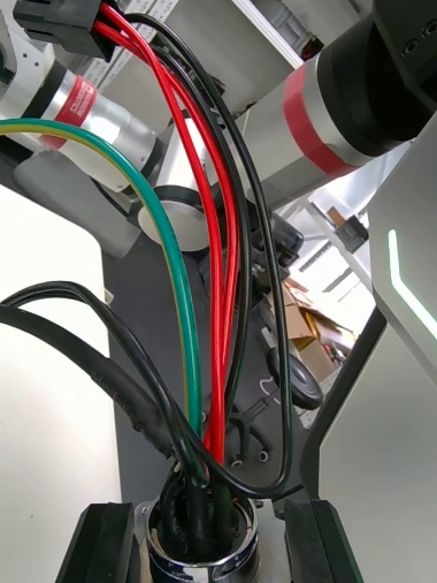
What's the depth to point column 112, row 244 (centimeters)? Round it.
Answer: Roughly 174cm from the viewpoint.
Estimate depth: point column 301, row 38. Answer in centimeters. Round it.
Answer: I'd estimate 246cm.
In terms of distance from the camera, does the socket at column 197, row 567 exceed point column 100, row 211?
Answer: No.
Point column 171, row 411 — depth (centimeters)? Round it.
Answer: It's roughly 9cm from the lens.
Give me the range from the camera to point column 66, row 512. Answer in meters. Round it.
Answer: 0.49m, roughly.
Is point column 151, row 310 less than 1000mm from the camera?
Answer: No.
